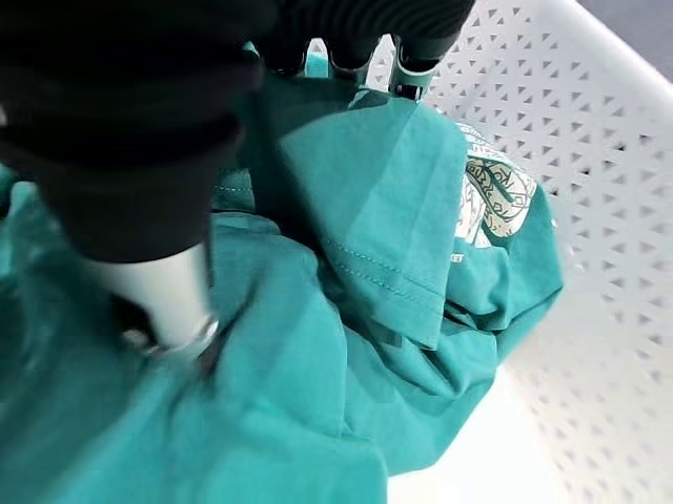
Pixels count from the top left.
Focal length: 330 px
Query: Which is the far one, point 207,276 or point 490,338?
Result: point 490,338
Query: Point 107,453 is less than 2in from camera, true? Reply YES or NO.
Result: NO
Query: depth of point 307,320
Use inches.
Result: 4.1in
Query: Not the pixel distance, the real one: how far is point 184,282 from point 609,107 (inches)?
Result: 8.9in
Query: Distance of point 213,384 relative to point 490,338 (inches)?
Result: 4.8in
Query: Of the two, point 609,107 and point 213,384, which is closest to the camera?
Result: point 213,384
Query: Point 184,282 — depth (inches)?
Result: 2.8in
